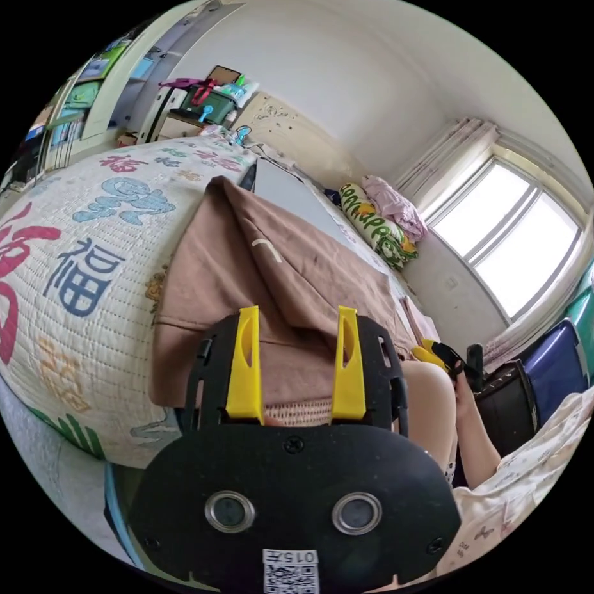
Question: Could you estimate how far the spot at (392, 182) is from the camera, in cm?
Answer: 253 cm

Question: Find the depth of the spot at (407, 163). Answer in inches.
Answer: 91 in

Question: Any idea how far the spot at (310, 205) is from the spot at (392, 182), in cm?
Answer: 258 cm

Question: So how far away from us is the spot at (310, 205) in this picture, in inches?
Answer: 43 in

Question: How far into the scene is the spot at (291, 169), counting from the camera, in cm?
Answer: 214 cm

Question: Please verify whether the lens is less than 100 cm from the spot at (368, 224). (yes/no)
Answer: no

